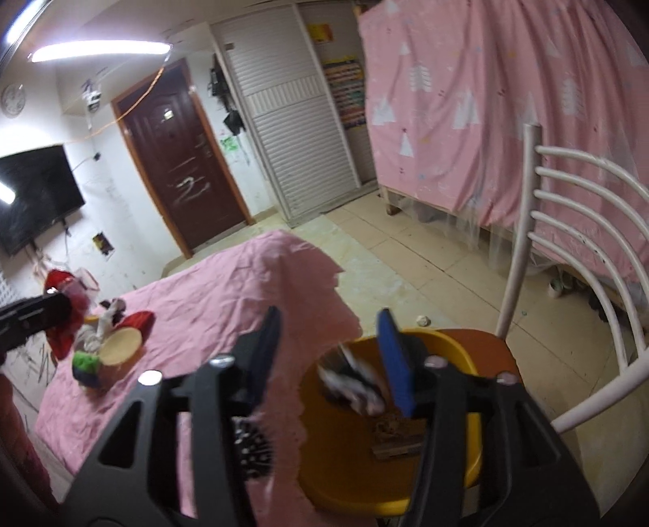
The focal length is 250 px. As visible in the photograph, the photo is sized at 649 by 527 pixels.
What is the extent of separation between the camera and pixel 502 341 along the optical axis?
1.398ft

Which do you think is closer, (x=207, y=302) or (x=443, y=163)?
(x=207, y=302)

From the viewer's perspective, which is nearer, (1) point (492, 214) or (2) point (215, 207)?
(1) point (492, 214)

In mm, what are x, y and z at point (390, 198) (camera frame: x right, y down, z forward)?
(450, -418, 1773)

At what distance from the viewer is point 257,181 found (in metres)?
2.487

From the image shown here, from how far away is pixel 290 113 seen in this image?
1.764 meters

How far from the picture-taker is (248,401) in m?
0.062

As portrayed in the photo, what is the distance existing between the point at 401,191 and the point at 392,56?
86.5cm

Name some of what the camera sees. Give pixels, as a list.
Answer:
- yellow bin [345, 478]
- long tube light [99, 50]
- wrapper [350, 383]

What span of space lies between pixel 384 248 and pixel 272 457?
1.472m

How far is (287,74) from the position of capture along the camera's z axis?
1.608 m

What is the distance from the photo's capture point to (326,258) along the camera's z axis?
1.404ft

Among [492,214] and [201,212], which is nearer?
[492,214]

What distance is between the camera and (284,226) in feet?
7.570

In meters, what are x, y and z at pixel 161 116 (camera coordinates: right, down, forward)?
(-1.697, -1.412, 1.806)

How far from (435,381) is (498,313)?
1.101m

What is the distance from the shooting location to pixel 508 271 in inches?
37.72

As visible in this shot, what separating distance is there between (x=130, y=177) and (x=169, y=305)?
100.55 inches
